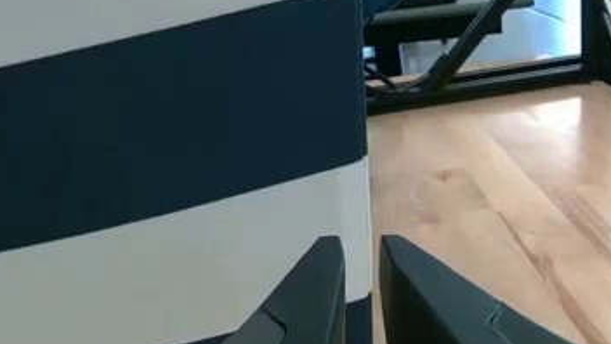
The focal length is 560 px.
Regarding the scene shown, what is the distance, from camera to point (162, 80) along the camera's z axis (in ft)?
0.57

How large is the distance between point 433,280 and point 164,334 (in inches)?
6.03

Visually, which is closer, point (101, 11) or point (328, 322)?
point (328, 322)

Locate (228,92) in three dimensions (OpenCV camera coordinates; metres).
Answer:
(-0.025, -0.026, 0.182)

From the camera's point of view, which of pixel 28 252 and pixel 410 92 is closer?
pixel 28 252

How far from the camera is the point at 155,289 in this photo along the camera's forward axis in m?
0.20

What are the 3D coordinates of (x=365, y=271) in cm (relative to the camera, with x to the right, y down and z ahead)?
(2.4, 4.0, 22.7)

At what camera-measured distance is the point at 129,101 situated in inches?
6.86

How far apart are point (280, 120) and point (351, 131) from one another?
1.08 inches

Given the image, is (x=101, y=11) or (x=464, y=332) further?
(x=101, y=11)

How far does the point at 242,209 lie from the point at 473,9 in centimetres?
86.9

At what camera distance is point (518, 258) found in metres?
0.41

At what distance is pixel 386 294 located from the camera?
99 millimetres

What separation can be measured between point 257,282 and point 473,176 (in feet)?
1.24

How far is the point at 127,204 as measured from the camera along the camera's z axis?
0.19m

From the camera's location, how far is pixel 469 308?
74 millimetres

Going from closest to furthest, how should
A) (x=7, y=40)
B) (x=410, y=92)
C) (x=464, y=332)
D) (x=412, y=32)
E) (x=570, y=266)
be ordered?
1. (x=464, y=332)
2. (x=7, y=40)
3. (x=570, y=266)
4. (x=410, y=92)
5. (x=412, y=32)

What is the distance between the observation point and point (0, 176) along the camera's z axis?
0.17m

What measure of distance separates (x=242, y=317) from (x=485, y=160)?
0.42m

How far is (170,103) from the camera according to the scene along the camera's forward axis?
17.8 cm

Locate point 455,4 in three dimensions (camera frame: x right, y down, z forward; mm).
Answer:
(264, -295, 979)

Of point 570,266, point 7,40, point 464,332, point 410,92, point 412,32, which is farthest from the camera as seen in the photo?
point 412,32

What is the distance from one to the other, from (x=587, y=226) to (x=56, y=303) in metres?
0.39
